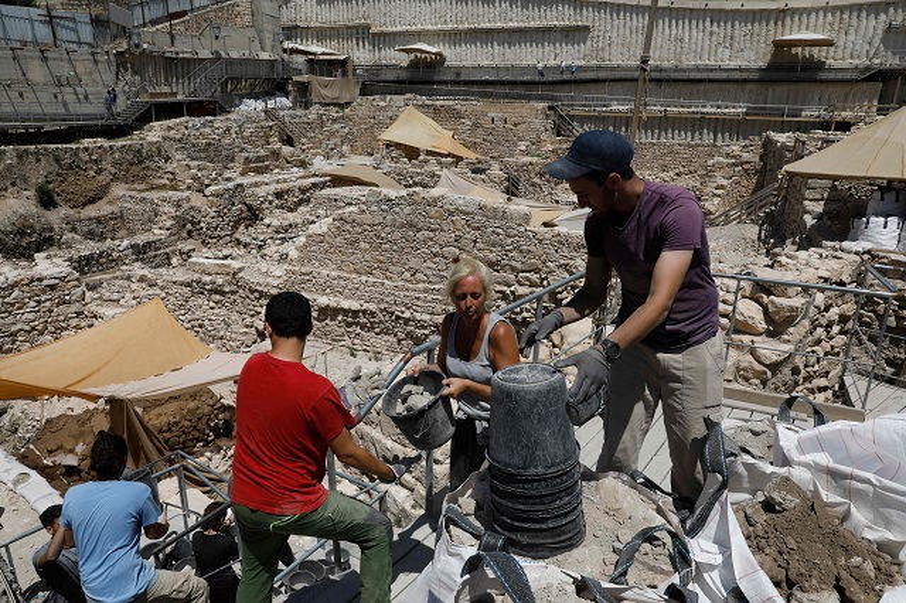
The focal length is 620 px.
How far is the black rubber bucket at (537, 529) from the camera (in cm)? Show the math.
Edge pixels: (494, 529), (586, 529)
True size ≈ 37.6 cm
Size in pixels = 586 − 494 = 92 px
Depth = focal length × true size / size in pixels = 620 × 37.6 / 92 = 253.4 cm
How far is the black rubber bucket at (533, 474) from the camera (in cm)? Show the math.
Edge pixels: (489, 475), (579, 460)
True size ≈ 36.5 cm
Size in pixels = √((579 − 489)² + (475 − 460)²) = 91 px
Depth = focal length × true size / size in pixels = 620 × 36.5 / 91 = 248.7 cm
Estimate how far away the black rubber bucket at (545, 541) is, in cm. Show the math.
Edge pixels: (507, 547), (586, 534)
True size ≈ 32.6 cm
Size in pixels = √((586 − 507)² + (547 − 534)²) = 80 px
Depth = focal length × true size / size in pixels = 620 × 32.6 / 80 = 252.7 cm
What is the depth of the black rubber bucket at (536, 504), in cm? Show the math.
Edge pixels: (492, 508), (582, 505)
True size ≈ 36.4 cm
Size in pixels = √((582 − 492)² + (508 − 505)²) = 90 px
Depth = focal length × true size / size in pixels = 620 × 36.4 / 90 = 250.8 cm
